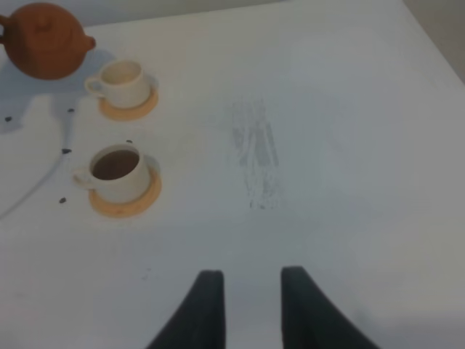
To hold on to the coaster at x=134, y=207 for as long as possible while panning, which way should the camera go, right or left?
left

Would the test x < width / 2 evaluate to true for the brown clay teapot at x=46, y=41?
yes

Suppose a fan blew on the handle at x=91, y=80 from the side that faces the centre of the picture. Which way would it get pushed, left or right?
left

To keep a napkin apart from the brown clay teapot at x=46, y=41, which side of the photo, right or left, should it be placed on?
right

